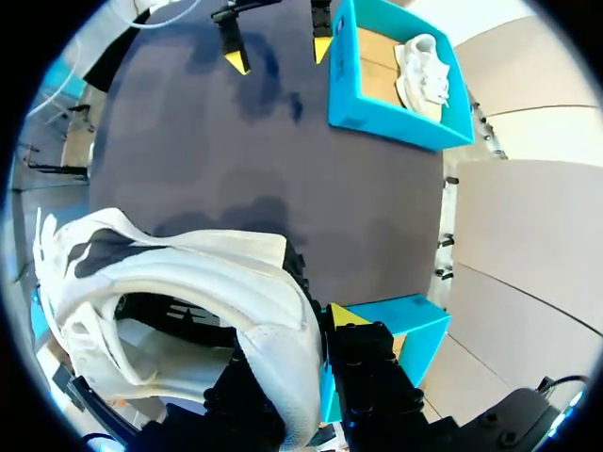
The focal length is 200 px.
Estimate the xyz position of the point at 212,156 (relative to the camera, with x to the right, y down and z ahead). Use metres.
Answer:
(-0.200, -0.147, 0.333)

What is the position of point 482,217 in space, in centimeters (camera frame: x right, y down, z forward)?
(120.8, -9.8, 104.2)

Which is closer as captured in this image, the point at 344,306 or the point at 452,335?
the point at 344,306

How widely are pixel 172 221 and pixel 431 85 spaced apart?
0.64m

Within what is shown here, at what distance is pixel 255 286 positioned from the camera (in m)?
0.08

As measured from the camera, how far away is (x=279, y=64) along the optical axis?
317 mm

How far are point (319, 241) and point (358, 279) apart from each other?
134 millimetres

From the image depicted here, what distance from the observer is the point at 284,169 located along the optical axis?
1.208 ft

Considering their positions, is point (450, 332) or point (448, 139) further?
point (450, 332)

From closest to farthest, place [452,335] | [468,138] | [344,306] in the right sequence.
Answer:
[468,138] → [344,306] → [452,335]

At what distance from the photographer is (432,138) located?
13.57 inches

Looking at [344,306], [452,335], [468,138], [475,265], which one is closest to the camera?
[468,138]

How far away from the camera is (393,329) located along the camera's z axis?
13.78 inches

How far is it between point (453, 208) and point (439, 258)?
0.45 m

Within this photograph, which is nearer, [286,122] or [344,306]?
[286,122]

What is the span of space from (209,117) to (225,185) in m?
0.15

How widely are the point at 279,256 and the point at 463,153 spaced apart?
197.9cm

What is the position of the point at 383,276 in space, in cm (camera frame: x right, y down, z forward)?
(17.2, 11.1, 46.2)

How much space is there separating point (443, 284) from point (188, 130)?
2.01 metres

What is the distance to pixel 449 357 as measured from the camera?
4.350ft

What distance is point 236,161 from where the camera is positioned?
0.35 m

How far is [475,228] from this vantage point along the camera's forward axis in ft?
3.68

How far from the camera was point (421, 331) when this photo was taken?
460mm
